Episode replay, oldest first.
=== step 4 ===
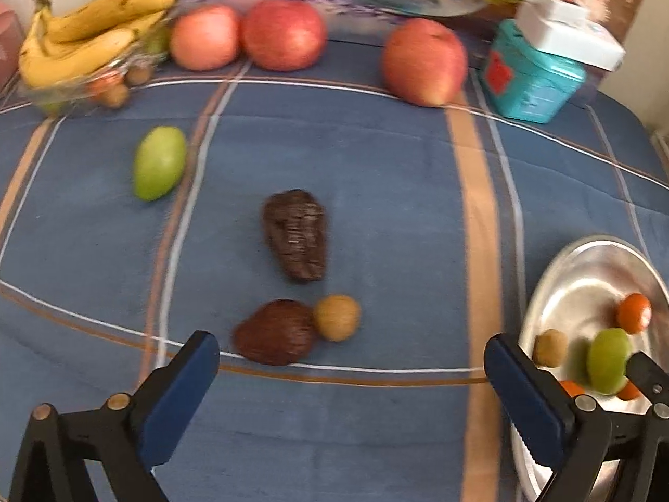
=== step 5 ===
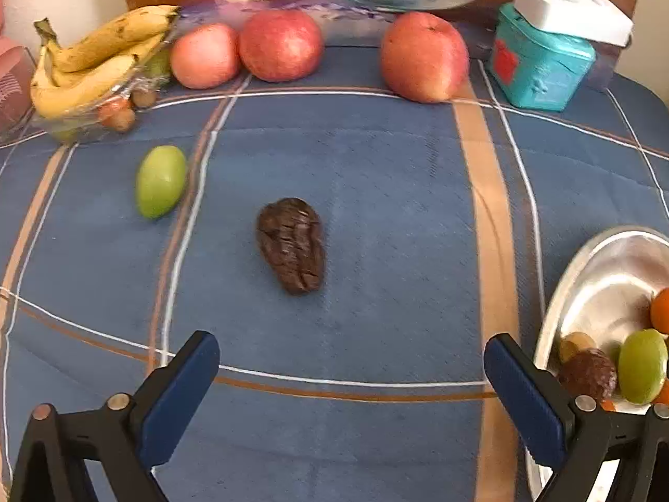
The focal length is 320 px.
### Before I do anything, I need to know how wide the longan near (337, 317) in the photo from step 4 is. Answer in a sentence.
The estimated width of the longan near (337, 317) in the photo from step 4 is 2.5 cm.

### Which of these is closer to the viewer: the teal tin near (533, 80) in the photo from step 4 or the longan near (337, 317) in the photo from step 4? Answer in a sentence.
In the comparison between the teal tin near (533, 80) in the photo from step 4 and the longan near (337, 317) in the photo from step 4, the closer to the camera is the longan.

